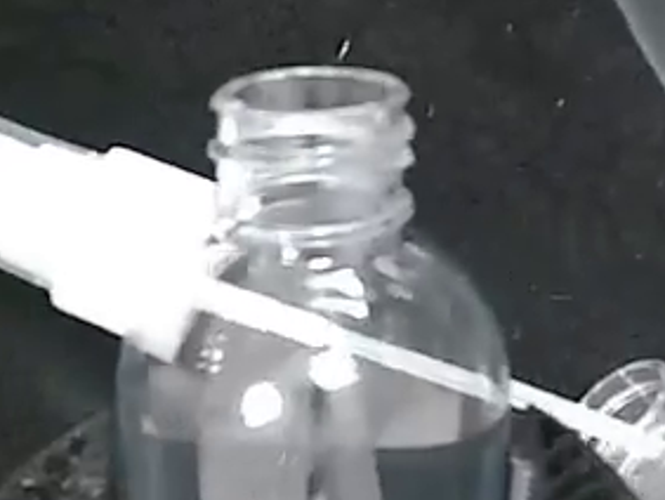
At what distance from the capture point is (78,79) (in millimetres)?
141

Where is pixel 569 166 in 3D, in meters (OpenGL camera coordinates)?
(0.032, 0.011, -0.146)

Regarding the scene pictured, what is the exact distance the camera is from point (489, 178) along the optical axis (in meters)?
0.146

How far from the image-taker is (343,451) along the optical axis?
10.9cm

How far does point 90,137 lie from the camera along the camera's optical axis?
0.469 ft

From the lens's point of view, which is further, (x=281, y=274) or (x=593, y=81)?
(x=593, y=81)

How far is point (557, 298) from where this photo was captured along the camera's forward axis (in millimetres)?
149

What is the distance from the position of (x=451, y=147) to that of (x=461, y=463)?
0.048 metres

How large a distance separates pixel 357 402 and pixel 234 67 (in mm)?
53

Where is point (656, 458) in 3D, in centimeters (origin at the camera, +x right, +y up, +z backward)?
(4.0, -2.6, -13.4)

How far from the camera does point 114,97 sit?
0.142 meters

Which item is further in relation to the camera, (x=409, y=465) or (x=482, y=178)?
(x=482, y=178)

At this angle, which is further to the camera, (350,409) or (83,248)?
(83,248)

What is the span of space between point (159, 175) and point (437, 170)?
0.038 m

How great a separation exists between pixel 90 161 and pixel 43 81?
16mm

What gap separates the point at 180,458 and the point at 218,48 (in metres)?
0.057

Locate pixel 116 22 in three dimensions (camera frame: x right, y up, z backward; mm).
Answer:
(-28, 30, -140)

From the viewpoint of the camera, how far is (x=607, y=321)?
15.0 cm

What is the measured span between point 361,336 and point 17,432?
0.208 ft

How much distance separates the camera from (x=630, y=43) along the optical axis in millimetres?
144

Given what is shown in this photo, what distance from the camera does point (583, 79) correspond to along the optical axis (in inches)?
5.68
